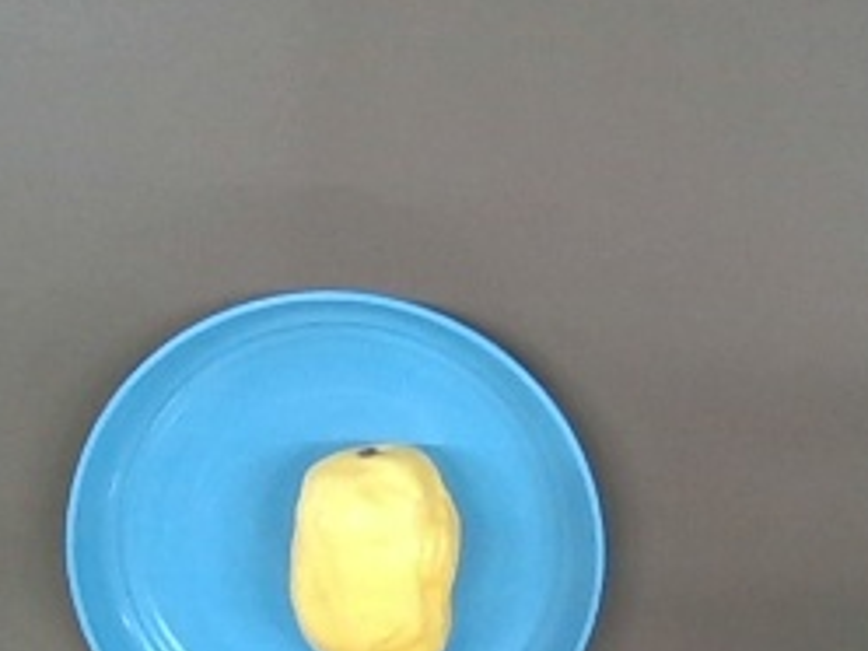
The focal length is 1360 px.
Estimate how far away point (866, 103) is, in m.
0.482
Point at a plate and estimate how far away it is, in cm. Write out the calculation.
Location: (204, 446)
Edges: (68, 546), (603, 546)
Size in the image = 603 - 68 = 535 px
Physical size: about 19.9 cm
Distance from the camera = focal length * physical size / size in the image = 1360 * 19.9 / 535 = 50.6 cm
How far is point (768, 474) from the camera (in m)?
0.513
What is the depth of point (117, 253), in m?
0.498
